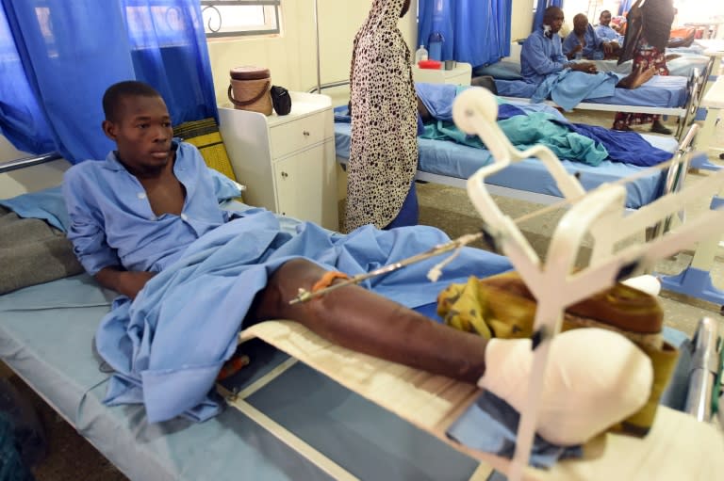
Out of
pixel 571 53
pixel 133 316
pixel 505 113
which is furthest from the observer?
pixel 571 53

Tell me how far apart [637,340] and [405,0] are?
1.97 m

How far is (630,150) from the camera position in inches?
91.0

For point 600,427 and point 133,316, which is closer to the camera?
point 600,427

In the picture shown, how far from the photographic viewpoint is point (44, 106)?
1.77m

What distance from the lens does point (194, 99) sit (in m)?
2.30

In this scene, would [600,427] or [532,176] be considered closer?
[600,427]

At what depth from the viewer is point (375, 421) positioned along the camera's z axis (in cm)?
105

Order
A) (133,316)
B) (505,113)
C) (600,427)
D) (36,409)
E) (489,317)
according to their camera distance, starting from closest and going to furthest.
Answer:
(600,427) < (489,317) < (133,316) < (36,409) < (505,113)

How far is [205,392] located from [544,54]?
14.5ft

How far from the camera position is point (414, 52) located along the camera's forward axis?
4.25 m

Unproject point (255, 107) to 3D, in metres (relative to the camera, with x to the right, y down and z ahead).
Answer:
(-0.53, -0.66, 2.34)

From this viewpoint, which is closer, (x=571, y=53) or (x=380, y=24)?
(x=380, y=24)

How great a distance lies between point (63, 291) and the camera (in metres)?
1.51

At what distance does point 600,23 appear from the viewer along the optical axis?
628 centimetres

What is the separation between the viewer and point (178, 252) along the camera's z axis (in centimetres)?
142

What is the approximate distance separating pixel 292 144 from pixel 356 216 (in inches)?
19.4

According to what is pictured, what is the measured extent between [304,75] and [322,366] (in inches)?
103

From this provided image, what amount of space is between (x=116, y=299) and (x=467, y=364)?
1093 millimetres

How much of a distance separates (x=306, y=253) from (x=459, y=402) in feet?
2.57

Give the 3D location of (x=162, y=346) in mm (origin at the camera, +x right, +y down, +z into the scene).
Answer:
(-434, 232, 1024)

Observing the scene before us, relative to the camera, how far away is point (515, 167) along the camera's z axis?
2254 mm

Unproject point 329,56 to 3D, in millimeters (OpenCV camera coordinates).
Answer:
(-224, -1271, 3236)
